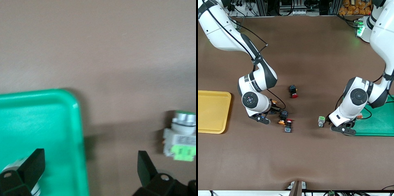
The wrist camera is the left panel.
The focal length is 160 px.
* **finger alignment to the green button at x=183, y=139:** right by 12 centimeters, up by 1 centimeter
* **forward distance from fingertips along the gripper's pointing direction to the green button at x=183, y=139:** 4 centimeters
